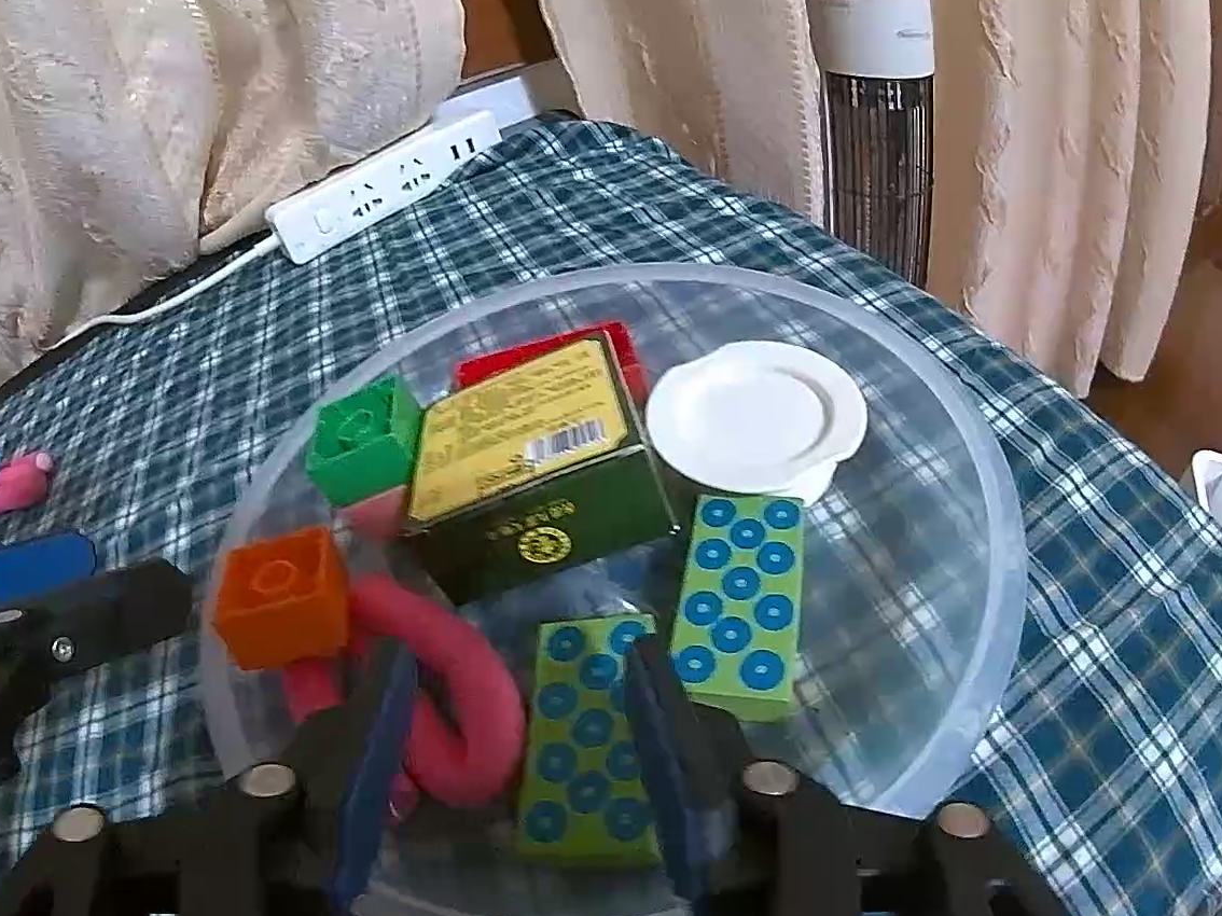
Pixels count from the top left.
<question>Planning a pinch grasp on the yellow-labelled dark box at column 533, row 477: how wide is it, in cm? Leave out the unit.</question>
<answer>6.4</answer>
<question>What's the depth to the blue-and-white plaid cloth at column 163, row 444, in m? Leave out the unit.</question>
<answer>0.320</answer>
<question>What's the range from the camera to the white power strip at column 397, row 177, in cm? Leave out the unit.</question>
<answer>44.1</answer>
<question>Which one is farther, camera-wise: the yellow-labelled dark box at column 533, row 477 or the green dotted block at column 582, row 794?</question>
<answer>yellow-labelled dark box</answer>
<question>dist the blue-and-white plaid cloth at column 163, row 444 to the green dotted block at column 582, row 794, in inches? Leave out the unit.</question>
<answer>11.6</answer>
